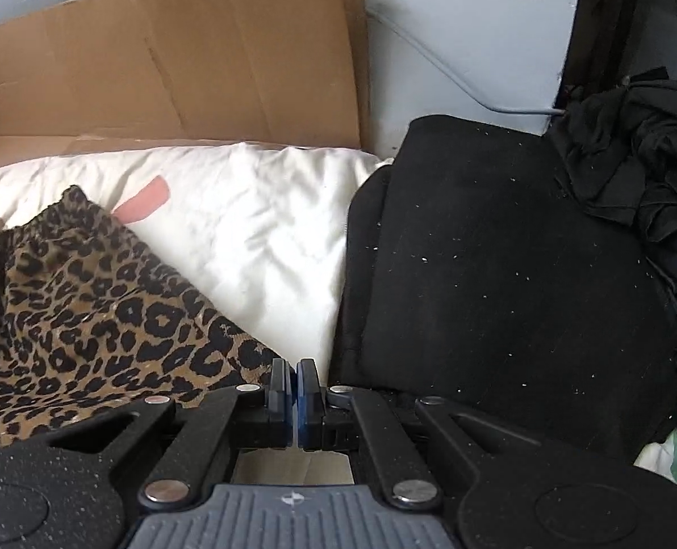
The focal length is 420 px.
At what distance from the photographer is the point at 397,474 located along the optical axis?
62 mm

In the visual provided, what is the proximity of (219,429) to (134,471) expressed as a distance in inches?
0.76

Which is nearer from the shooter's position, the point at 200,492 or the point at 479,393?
the point at 200,492

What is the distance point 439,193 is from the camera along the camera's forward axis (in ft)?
1.160

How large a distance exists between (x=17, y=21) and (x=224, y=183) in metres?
0.432

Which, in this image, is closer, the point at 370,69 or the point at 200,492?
the point at 200,492

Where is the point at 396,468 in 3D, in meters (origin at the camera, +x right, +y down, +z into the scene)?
(0.010, 0.032, 0.064)

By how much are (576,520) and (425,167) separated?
0.365 metres

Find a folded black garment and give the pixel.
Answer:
[498, 310]

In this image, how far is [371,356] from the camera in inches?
10.89

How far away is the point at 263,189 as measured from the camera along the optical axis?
0.433m

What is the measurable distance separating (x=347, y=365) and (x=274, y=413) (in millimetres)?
192

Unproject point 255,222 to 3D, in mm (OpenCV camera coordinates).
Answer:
(-82, -52, 410)

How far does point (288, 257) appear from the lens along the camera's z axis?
36.7cm

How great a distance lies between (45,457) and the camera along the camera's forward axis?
0.174 feet

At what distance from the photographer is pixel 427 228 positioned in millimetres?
330

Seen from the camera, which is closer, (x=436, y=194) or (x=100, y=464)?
(x=100, y=464)

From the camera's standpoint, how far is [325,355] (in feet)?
0.983
